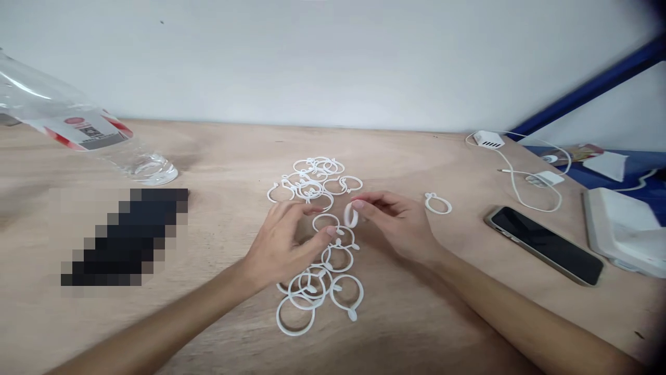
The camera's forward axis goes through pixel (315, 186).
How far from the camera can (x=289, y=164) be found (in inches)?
13.64

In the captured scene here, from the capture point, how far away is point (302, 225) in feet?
0.843

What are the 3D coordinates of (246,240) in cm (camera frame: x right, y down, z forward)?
(-10.0, 10.4, 23.4)

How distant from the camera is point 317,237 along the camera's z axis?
0.172 m

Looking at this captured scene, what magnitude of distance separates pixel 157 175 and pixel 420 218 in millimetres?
411

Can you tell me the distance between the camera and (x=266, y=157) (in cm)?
35.2

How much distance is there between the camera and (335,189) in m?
0.321

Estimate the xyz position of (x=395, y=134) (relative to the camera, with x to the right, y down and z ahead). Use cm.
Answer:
(23.0, -19.3, 45.8)

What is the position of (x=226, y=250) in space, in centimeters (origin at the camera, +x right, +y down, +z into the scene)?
(-12.3, 11.9, 22.4)

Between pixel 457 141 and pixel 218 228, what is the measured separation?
2.143 ft

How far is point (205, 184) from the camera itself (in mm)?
295

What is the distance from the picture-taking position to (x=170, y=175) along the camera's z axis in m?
0.289

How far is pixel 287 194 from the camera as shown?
0.300 metres

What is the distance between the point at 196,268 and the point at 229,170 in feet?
0.705

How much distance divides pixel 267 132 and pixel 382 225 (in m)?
0.381

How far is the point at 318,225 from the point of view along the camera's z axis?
26.1cm
